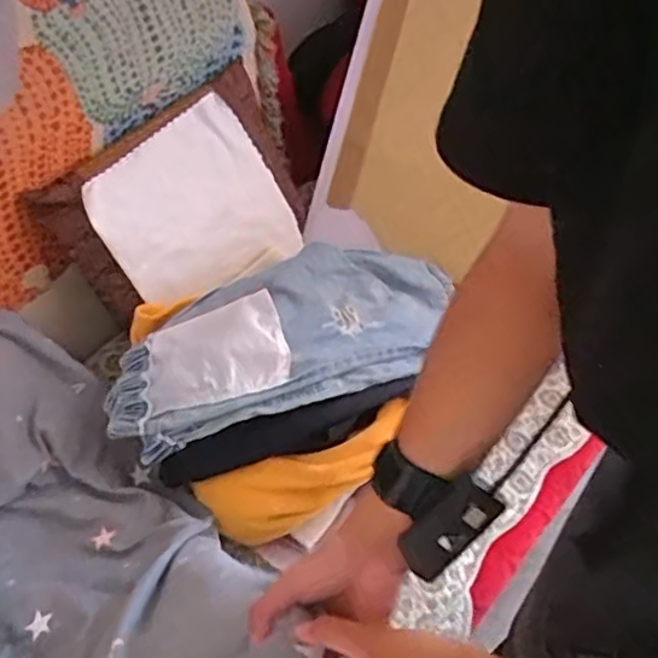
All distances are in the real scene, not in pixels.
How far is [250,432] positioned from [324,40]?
0.82m

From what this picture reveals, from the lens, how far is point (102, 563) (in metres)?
0.83

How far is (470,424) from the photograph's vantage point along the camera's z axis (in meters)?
0.48

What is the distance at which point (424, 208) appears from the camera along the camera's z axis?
119.1 centimetres

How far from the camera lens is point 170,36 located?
1.02m

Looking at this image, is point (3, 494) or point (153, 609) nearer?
point (153, 609)

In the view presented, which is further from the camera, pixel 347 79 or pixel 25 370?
pixel 347 79

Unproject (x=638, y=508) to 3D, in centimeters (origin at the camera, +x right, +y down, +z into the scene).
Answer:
(22.2, 13.1, 54.8)

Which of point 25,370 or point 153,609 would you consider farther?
point 25,370

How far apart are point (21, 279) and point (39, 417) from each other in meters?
0.22

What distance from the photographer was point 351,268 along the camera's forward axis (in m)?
1.01

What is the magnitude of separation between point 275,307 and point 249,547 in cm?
30.4

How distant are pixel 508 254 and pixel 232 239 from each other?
69.4 cm

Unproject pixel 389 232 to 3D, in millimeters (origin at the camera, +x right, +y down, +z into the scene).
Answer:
(95, -155, 1193)

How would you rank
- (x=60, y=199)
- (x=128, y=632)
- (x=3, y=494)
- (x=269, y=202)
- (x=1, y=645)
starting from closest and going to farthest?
1. (x=128, y=632)
2. (x=1, y=645)
3. (x=3, y=494)
4. (x=60, y=199)
5. (x=269, y=202)

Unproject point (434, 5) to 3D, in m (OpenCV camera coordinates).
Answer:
(0.160, -0.501, 1.167)

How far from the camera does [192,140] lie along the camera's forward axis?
3.441ft

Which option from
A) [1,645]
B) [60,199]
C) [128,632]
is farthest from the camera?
[60,199]

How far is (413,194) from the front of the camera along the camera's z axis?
1.20 metres

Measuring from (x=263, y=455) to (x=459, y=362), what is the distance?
1.440ft

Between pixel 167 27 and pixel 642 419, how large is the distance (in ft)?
2.62

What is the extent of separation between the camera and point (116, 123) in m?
1.02

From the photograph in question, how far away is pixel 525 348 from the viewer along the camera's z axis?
1.506ft
